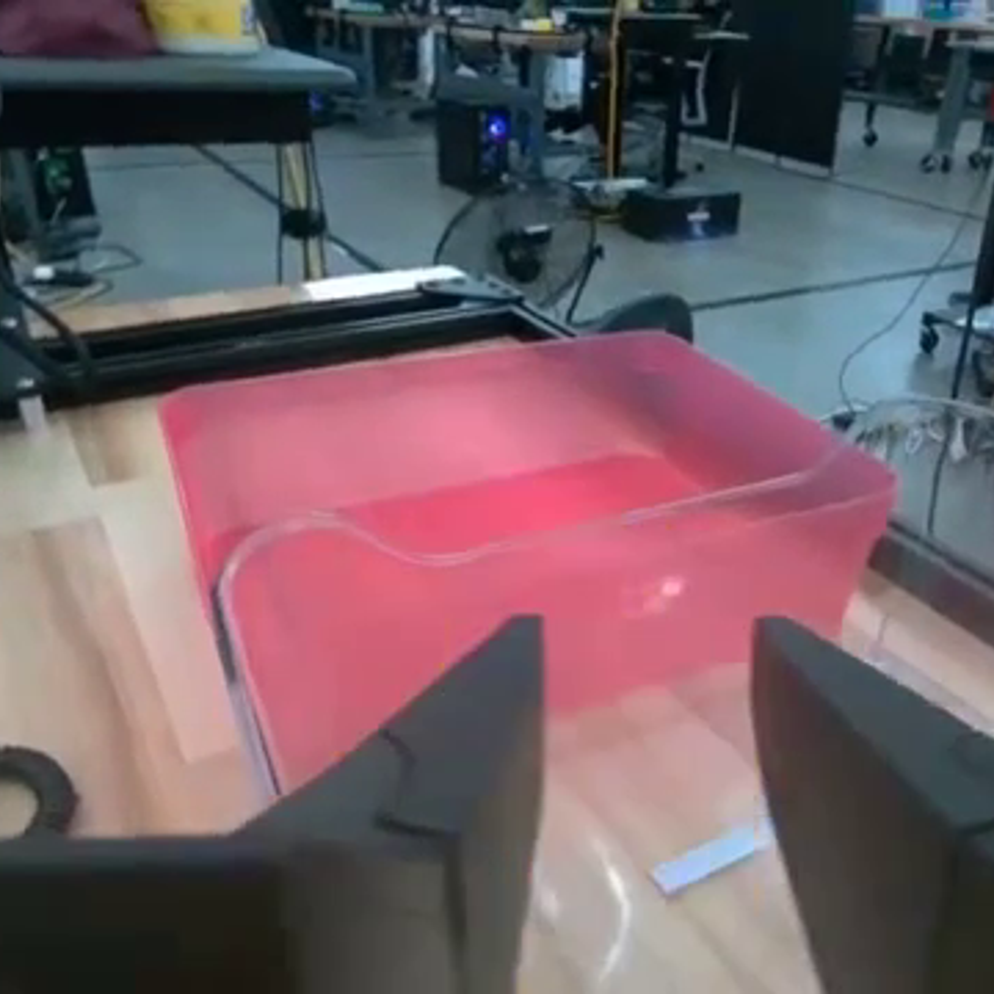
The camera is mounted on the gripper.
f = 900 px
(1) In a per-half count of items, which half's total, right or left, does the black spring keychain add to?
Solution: left
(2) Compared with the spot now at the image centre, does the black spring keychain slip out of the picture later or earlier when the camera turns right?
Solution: earlier
